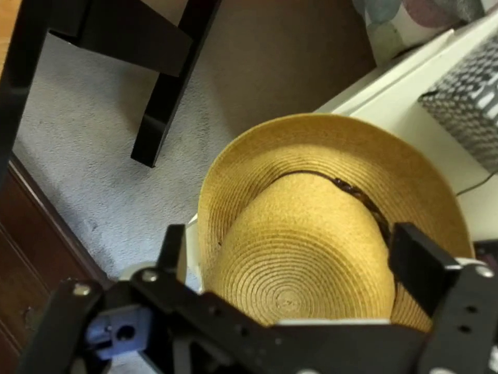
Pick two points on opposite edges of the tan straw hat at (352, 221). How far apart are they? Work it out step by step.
True size ≈ 26.4 cm
Edges: (198, 216), (465, 225)
Apparent size = sqrt((465 - 198)^2 + (225 - 216)^2) = 267 px
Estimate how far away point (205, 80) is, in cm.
110.6
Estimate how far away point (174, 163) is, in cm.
117.5
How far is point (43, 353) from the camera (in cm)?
8.4
